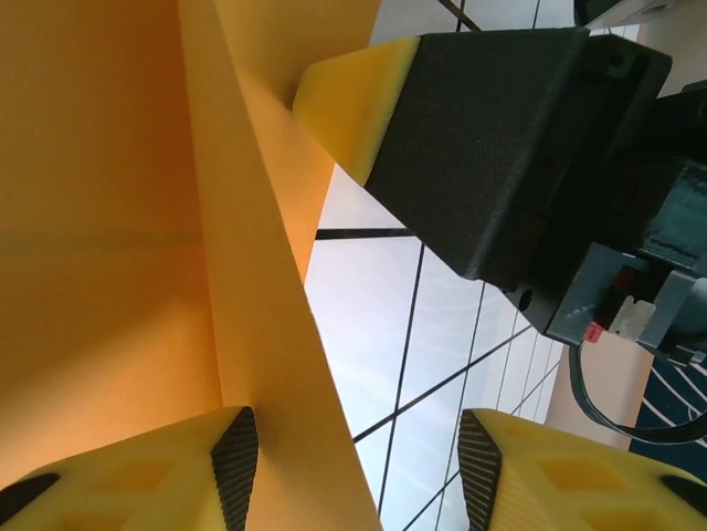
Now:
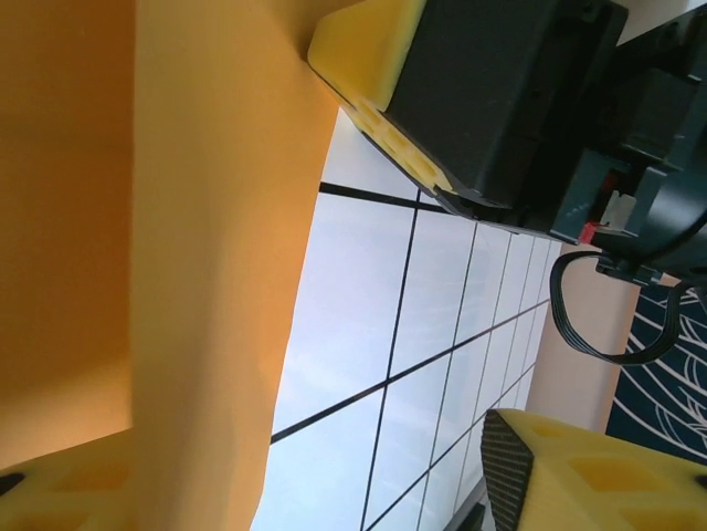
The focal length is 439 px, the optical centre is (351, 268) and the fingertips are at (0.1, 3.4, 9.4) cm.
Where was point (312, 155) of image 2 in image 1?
[307, 207]
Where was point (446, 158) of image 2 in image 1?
[433, 242]
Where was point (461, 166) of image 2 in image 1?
[450, 251]
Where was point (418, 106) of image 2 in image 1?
[401, 182]
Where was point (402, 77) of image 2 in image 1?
[383, 150]
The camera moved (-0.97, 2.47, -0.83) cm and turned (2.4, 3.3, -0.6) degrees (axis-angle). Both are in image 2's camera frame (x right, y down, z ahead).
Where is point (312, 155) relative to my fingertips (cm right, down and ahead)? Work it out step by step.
Same point in image 1: (307, 207)
Lens distortion: small
Corrected for the turn = (307, 207) rotated by (-2.4, -3.3, 0.6) degrees = (282, 225)
Parallax in y = 225 − 155 = 70 px
Pixels from centre = 225 − 268 = -43 px
Depth = (focal length × move down − pixels from centre × move ahead) ÷ parallax = (439 × 2.47 − (-43) × (-0.83)) ÷ 70 = (1084.33 − 35.69) ÷ 70 = 1048.64 ÷ 70 = 15.0 cm
Right of the camera = (x − centre x) × depth ÷ focal length = (312 − 351) × 15.0 ÷ 439 = -1.3 cm
Down from the camera = (y − centre y) × depth ÷ focal length = (155 − 268) × 15.0 ÷ 439 = -3.9 cm
From the fingertips = (right, down, depth) − fingertips = (-1.3, -3.9, 15.0) − (0.1, 3.4, 9.4) = (-1.4, -7.3, 5.6) cm
Between the fingers? no
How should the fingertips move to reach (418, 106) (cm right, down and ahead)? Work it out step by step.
Same point in image 1: (401, 182)
Lens distortion: small
Corrected for the turn = (401, 182) rotated by (-2.4, -3.3, 0.6) degrees = (376, 202)
Parallax in y = 202 − 106 = 96 px
Pixels from centre = 202 − 268 = -66 px
Depth = (focal length × move down − pixels from centre × move ahead) ÷ parallax = (439 × 2.47 − (-66) × (-0.83)) ÷ 96 = (1084.33 − 54.78) ÷ 96 = 1029.55 ÷ 96 = 10.7 cm
Right of the camera = (x − centre x) × depth ÷ focal length = (418 − 351) × 10.7 ÷ 439 = 1.6 cm
Down from the camera = (y − centre y) × depth ÷ focal length = (106 − 268) × 10.7 ÷ 439 = -3.9 cm
From the fingertips = (right, down, depth) − fingertips = (1.6, -3.9, 10.7) − (0.1, 3.4, 9.4) = (1.5, -7.3, 1.3) cm
Between the fingers? no
